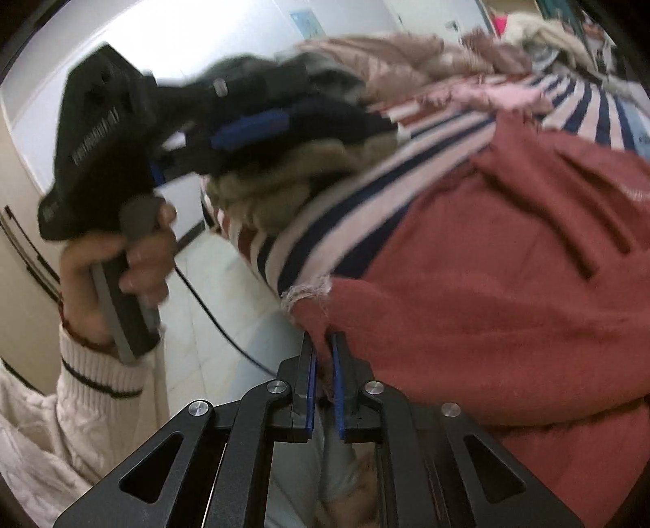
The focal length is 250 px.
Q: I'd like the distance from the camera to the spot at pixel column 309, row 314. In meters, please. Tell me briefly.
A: 0.131 m from the camera.
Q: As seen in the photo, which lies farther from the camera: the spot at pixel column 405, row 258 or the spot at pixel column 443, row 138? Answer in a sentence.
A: The more distant is the spot at pixel column 443, row 138.
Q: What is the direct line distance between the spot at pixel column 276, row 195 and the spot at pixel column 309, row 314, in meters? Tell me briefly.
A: Straight line: 0.154 m.
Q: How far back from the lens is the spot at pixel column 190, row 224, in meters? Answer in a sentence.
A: I'd estimate 1.954 m.
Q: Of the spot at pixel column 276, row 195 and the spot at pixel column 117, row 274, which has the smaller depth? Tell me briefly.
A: The spot at pixel column 117, row 274, I think.
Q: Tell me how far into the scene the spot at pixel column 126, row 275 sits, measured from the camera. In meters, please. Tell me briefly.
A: Estimated at 0.116 m.
